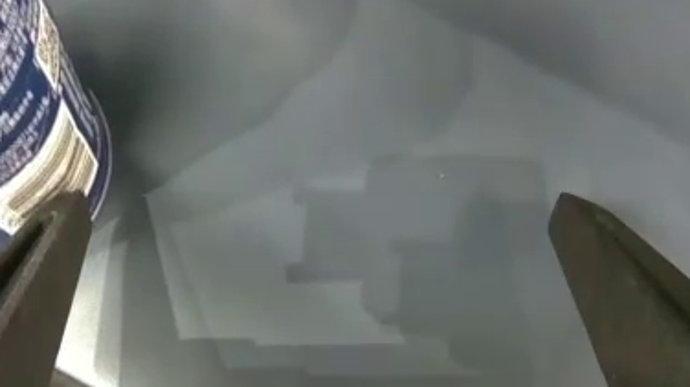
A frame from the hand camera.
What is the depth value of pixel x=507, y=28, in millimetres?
Looks like 190 mm.
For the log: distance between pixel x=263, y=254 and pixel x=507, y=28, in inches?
I'd say 4 in.
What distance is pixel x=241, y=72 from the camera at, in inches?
I'd estimate 7 in.
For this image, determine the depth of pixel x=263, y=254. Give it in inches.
Approximately 6 in.
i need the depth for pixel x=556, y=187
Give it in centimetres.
It's about 18 cm away.
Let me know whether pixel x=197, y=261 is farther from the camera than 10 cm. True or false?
true
